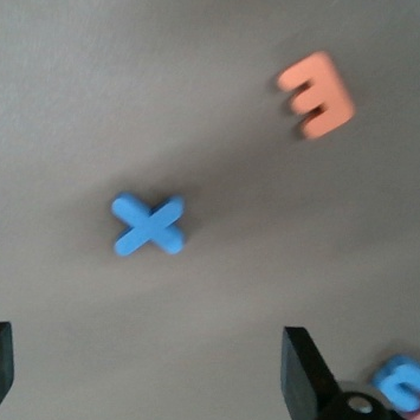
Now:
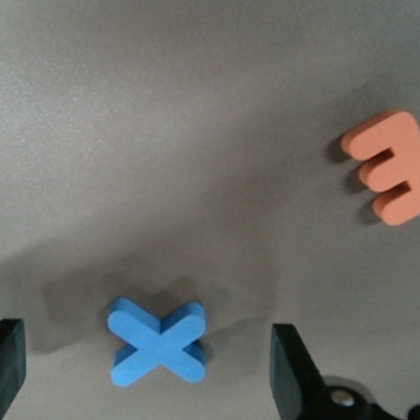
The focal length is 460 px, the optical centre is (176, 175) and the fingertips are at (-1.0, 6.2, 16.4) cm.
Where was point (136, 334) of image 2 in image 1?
[132, 217]
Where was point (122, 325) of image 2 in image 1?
[122, 211]
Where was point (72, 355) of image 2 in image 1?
[86, 234]
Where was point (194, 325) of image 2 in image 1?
[174, 211]
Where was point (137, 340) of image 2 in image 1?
[133, 221]
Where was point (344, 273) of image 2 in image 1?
[282, 175]
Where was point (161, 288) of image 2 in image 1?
[151, 184]
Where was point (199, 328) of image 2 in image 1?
[178, 212]
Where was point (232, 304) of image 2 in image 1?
[202, 197]
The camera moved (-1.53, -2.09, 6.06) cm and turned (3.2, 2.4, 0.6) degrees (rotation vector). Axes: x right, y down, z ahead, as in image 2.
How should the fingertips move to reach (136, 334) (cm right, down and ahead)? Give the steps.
Same point in image 1: (132, 217)
Lens distortion: small
Corrected for the turn = (132, 217) rotated by (-3.2, -2.4, -0.6) degrees = (113, 244)
Disparity in y = 244 − 334 = -90 px
Pixels from centre = 244 − 175 = 69 px
Depth = (focal length × move down − pixels from centre × move ahead) / disparity = (460 × (-2.09) − 69 × 6.06) / (-90) = (-961.4 − 418.14) / (-90) = -1379.54 / (-90) = 15.3 cm
Right of the camera = (x − centre x) × depth / focal length = (136 − 176) × 15.3 / 460 = -1.3 cm
Down from the camera = (y − centre y) × depth / focal length = (334 − 175) × 15.3 / 460 = 5.3 cm
From the fingertips = (right, down, depth) − fingertips = (-1.3, 5.3, 15.3) − (-1.0, 6.2, 16.4) = (-0.3, -0.9, -1.1) cm
Between the fingers? maybe
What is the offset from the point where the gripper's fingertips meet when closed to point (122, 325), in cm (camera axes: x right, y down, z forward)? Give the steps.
Same point in image 1: (122, 211)
Lens distortion: small
Corrected for the turn = (122, 211) rotated by (-3.2, -2.4, -0.6) degrees = (102, 238)
Disparity in y = 238 − 325 = -87 px
Pixels from centre = 238 − 175 = 63 px
Depth = (focal length × move down − pixels from centre × move ahead) / disparity = (460 × (-2.09) − 63 × 6.06) / (-87) = (-961.4 − 381.78) / (-87) = -1343.18 / (-87) = 15.4 cm
Right of the camera = (x − centre x) × depth / focal length = (122 − 176) × 15.4 / 460 = -1.8 cm
Down from the camera = (y − centre y) × depth / focal length = (325 − 175) × 15.4 / 460 = 5.0 cm
From the fingertips = (right, down, depth) − fingertips = (-1.8, 5.0, 15.4) − (-1.0, 6.2, 16.4) = (-0.8, -1.2, -1.0) cm
Between the fingers? maybe
